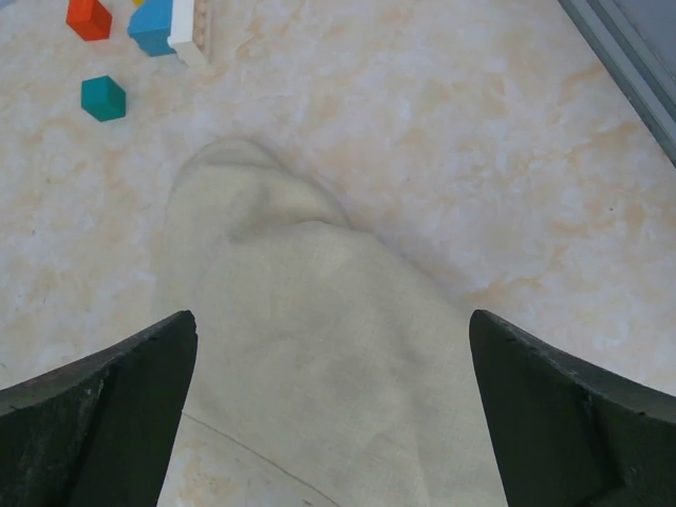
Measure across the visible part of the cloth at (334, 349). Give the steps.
Physical size ≈ 16.7 cm
Opposite edges: (262, 459), (397, 257)
Size in the image = sqrt((397 - 262)^2 + (459 - 257)^2) = 243 px
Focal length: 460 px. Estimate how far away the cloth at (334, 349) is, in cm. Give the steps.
Depth = focal length * physical size / size in the image = 460 * 16.7 / 243 = 31.6 cm
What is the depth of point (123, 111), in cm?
39.3
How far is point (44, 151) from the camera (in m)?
0.40
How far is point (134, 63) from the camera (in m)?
0.41
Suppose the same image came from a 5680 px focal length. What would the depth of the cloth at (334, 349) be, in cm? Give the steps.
Depth = focal length * physical size / size in the image = 5680 * 16.7 / 243 = 390.4 cm
